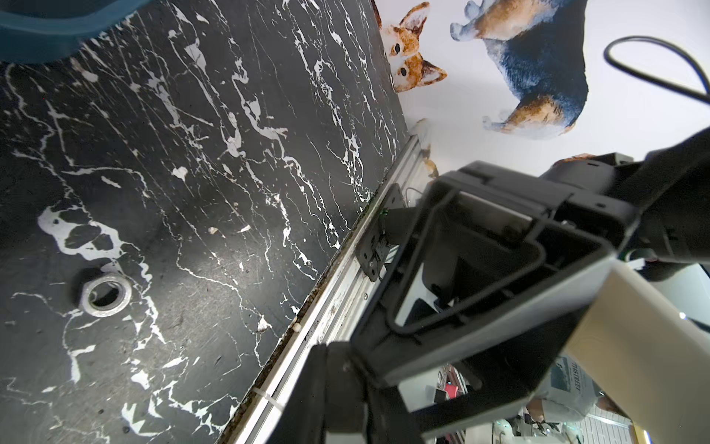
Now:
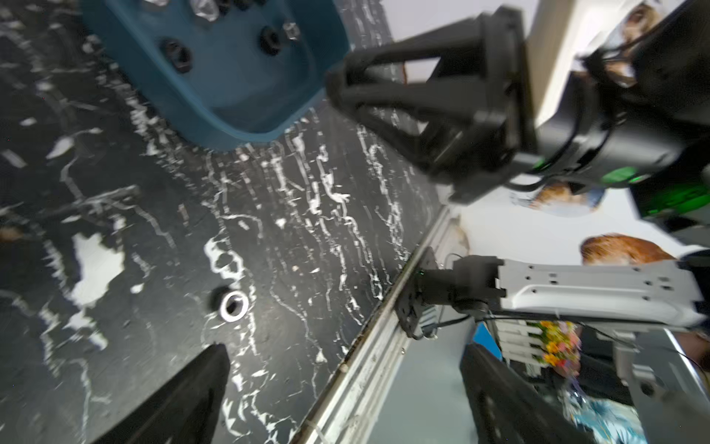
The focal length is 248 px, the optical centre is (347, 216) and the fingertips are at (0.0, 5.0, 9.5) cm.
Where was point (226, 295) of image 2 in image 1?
[89, 284]
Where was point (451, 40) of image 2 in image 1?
out of view
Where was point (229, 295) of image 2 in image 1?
[94, 284]
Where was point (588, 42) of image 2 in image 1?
out of view
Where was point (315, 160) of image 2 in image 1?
[229, 81]
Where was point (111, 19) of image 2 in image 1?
out of view
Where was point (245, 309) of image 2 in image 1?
[128, 296]
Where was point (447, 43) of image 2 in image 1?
out of view
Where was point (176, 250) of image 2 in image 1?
out of view
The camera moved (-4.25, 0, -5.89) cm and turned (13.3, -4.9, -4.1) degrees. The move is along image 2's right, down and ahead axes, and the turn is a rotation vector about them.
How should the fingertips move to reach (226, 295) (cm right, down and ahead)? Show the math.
In image 1: (89, 284)
Lens distortion: small
Without the rotation = (89, 284) rotated by (-13.3, 4.9, 4.1) degrees = (105, 324)
Shift in x = 105 - 226 = -121 px
Pixels from centre = 105 - 347 = -242 px
Depth = (focal length * move right - pixels from centre * move ahead) / shift = (248 * (-4.25) - (-242) * (-5.89)) / (-121) = (-1054 - 1425.38) / (-121) = -2479.38 / (-121) = 20.5 cm
Right of the camera ~ -10.0 cm
Down from the camera ~ 6.1 cm
From the fingertips = (right, down, depth) - fingertips = (-10.0, 6.1, 20.5) - (0.0, 5.0, 9.5) = (-10.0, 1.1, 11.0) cm
Is that point where the fingertips would close? no
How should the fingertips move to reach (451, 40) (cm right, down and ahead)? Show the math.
In image 1: out of view, so can't triangulate
Estimated depth ~ 14.8 cm
Right of the camera ~ 6.2 cm
Down from the camera ~ -9.9 cm
From the fingertips = (right, down, depth) - fingertips = (6.2, -9.9, 14.8) - (0.0, 5.0, 9.5) = (6.2, -14.9, 5.3) cm
Is that point where the fingertips would close? no
